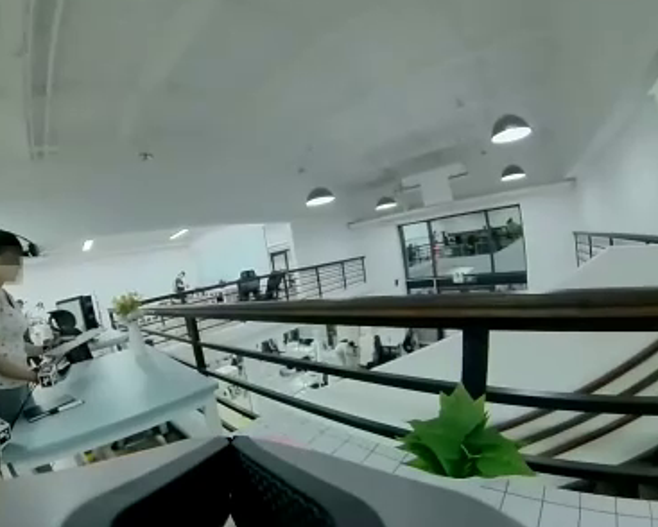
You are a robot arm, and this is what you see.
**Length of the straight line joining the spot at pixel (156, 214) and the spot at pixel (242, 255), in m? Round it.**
2.3 meters

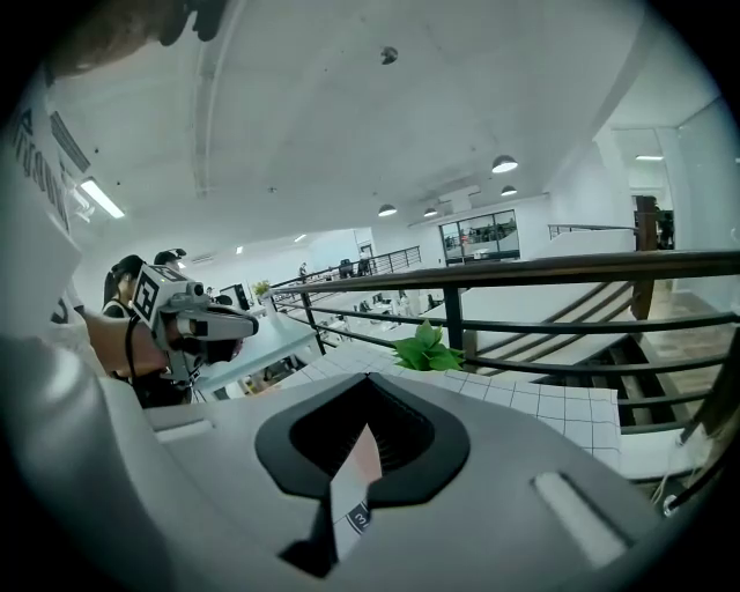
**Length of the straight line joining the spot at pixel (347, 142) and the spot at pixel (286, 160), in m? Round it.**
1.3 meters

